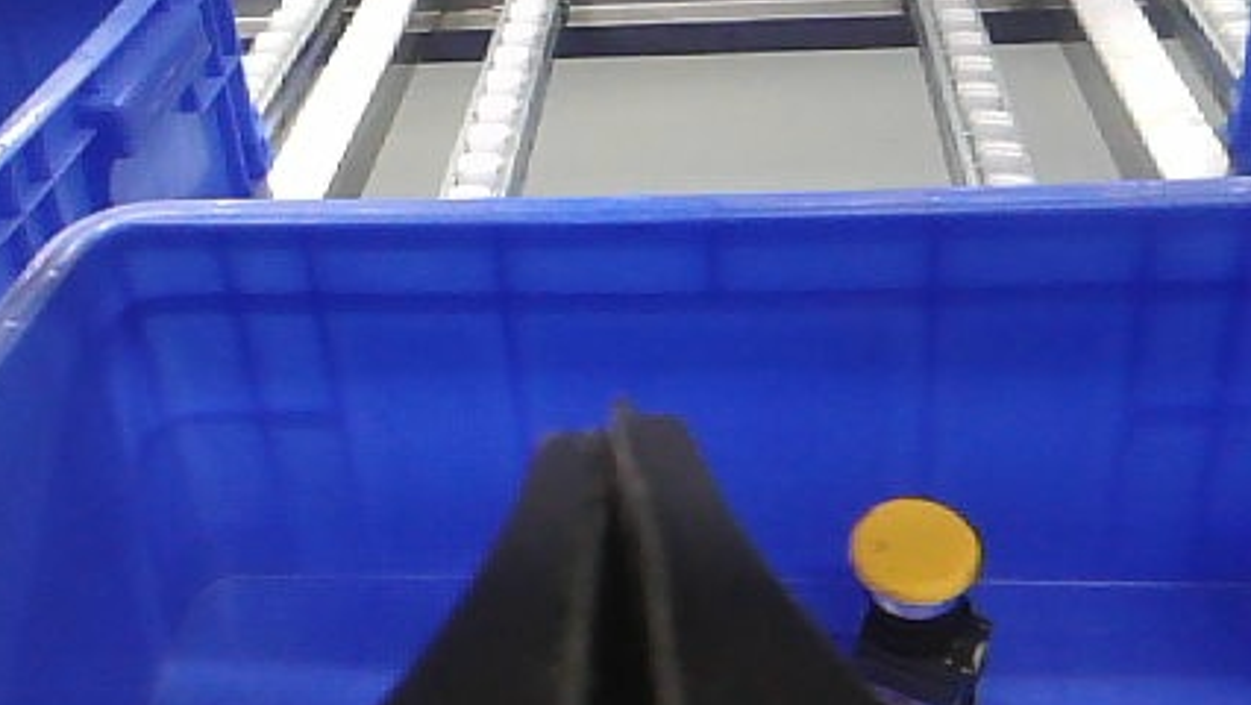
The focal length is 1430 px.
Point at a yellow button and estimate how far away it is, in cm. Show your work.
Pixel: (917, 553)
Edges: (858, 523), (973, 580)
Size in pixels = √((973 − 858)² + (580 − 523)²) = 128 px
True size ≈ 3.7 cm
Depth = focal length × true size ÷ size in pixels = 1430 × 3.7 ÷ 128 = 41.3 cm
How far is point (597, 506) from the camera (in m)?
0.098
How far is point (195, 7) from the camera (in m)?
0.698
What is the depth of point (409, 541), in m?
0.526
